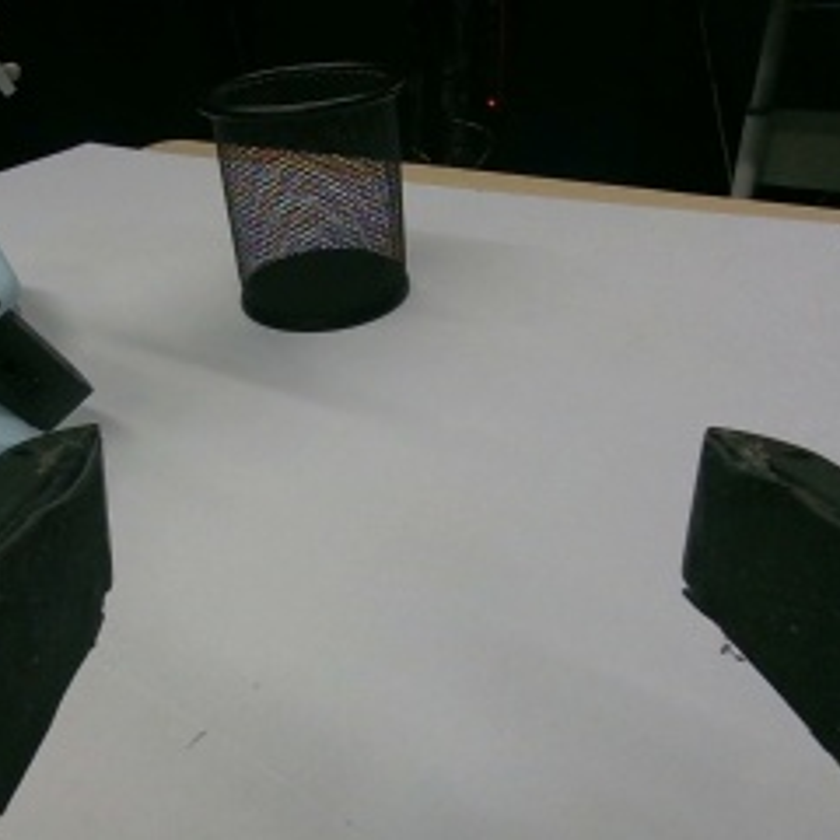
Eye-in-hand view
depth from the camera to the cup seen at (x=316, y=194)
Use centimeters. Around 31.1 cm.
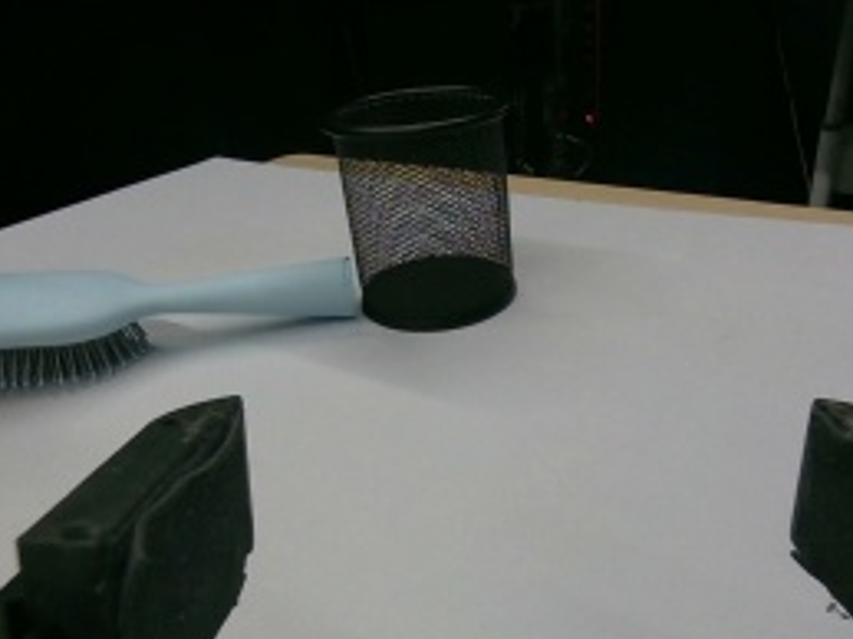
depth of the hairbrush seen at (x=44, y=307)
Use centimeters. Around 32.5 cm.
